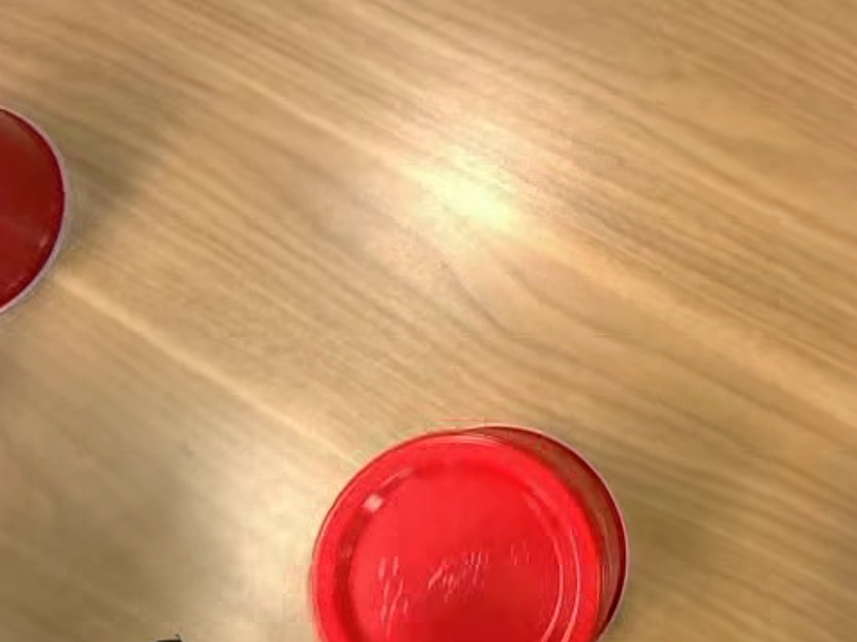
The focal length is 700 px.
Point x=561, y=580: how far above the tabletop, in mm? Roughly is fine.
114
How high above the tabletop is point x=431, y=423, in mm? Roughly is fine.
0
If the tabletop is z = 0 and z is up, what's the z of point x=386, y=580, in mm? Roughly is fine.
111
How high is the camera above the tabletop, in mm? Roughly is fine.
260
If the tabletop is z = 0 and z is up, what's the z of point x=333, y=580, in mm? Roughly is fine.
112
